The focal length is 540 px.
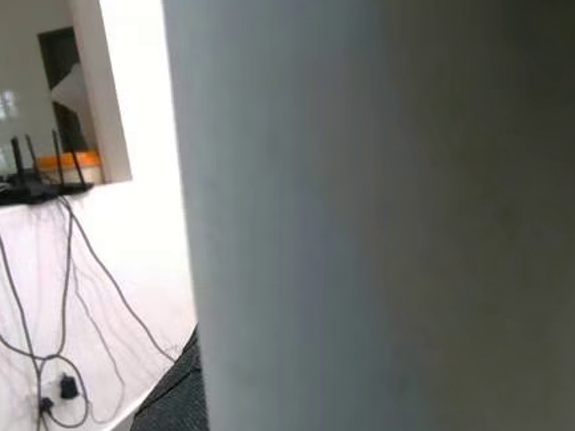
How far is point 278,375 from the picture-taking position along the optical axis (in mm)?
57

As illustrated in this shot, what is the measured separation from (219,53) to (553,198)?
1.31 inches

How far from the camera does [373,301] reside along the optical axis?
0.051 meters

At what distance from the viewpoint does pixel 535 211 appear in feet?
0.155

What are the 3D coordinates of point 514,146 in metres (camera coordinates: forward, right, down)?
(0.046, 0.020, -0.006)

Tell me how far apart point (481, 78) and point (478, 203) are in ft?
0.035

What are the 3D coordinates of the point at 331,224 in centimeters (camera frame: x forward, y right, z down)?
(5.1, 0.4, 0.1)

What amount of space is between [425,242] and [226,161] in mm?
21

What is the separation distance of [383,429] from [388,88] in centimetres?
3.5

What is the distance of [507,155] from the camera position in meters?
0.046

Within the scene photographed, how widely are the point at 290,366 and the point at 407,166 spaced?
24 mm

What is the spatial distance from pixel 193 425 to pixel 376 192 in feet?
0.135

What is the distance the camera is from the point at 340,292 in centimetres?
5.2

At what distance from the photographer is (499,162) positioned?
4.7 cm

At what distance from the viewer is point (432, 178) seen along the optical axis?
0.048 meters

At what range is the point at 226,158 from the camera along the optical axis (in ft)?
0.176

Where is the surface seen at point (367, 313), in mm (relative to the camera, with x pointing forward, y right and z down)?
(52, 8, 10)

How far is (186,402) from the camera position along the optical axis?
0.072 meters
